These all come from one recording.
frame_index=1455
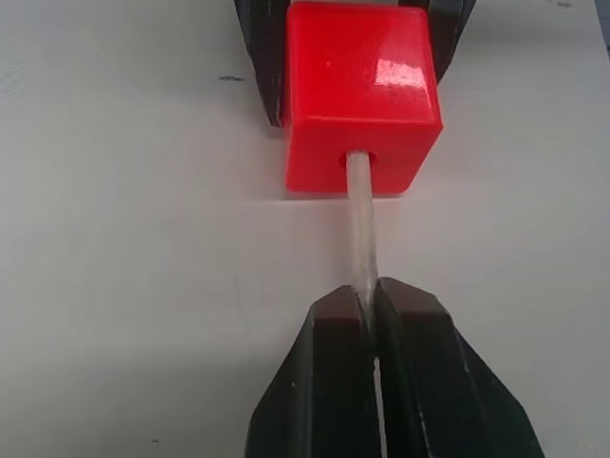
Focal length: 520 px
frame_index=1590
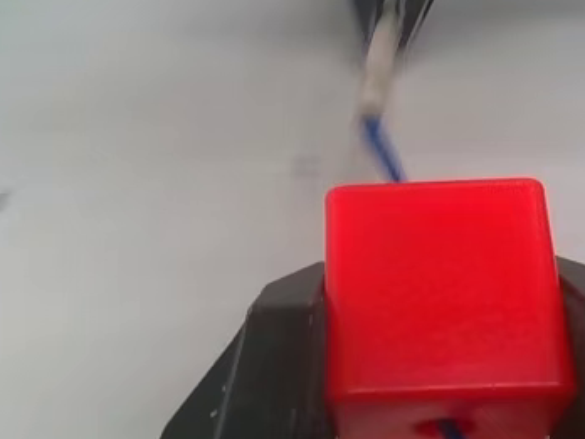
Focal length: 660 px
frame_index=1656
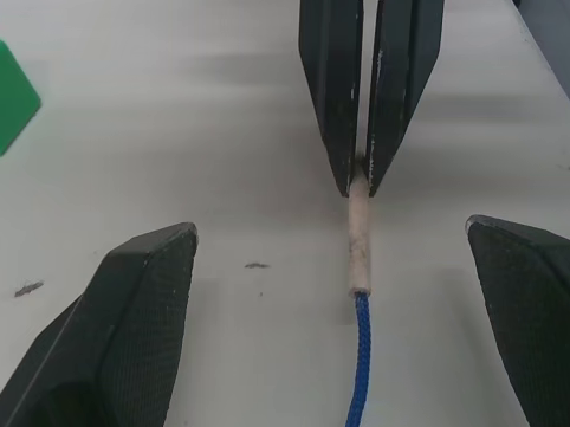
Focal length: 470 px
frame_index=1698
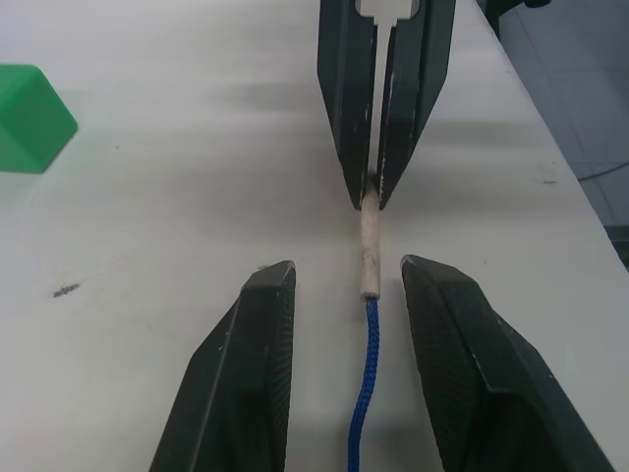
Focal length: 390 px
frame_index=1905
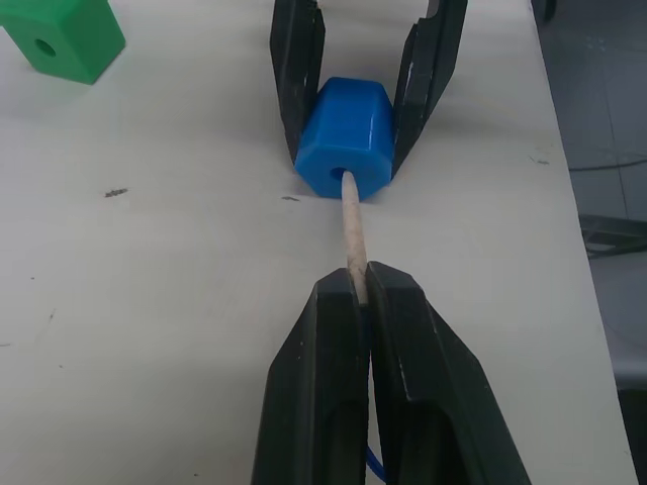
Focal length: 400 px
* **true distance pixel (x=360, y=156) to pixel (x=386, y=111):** 2 cm
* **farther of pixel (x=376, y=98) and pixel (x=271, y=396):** pixel (x=376, y=98)
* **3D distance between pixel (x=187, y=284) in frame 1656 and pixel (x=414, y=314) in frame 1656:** 6 cm
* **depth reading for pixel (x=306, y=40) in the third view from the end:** 11 cm
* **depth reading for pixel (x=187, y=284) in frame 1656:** 10 cm
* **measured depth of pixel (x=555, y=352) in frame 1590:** 7 cm
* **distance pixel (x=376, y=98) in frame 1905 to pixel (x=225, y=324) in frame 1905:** 9 cm
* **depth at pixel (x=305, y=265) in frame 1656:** 13 cm
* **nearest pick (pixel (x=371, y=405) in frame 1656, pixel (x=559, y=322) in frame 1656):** pixel (x=559, y=322) in frame 1656
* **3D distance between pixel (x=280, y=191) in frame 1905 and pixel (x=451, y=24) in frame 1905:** 8 cm
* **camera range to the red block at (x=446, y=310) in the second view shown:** 8 cm
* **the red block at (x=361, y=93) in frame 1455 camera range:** 10 cm
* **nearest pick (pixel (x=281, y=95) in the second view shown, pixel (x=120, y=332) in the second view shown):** pixel (x=120, y=332) in the second view shown
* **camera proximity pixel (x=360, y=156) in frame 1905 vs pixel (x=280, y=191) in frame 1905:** pixel (x=360, y=156) in frame 1905
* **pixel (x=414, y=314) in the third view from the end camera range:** 11 cm
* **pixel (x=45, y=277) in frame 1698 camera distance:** 12 cm
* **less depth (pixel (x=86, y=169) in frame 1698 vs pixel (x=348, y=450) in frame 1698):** pixel (x=348, y=450) in frame 1698
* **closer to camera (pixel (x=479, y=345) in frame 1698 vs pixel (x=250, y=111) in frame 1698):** pixel (x=479, y=345) in frame 1698
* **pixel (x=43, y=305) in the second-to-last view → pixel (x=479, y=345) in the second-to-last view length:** 12 cm
